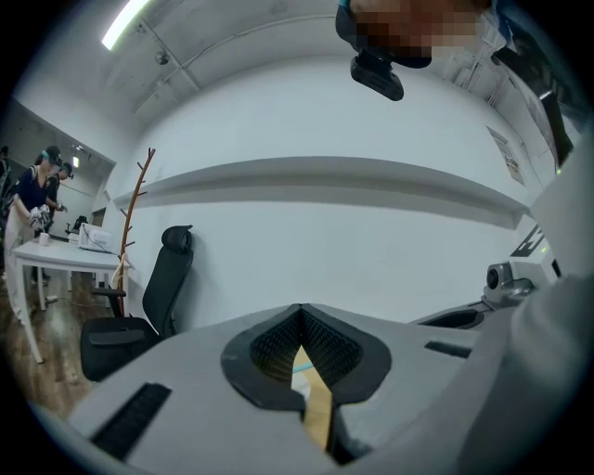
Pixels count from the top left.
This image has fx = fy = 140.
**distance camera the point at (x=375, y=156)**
about 53.7 cm

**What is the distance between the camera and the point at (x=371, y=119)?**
about 58.6 cm

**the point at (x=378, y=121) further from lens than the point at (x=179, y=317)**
nope

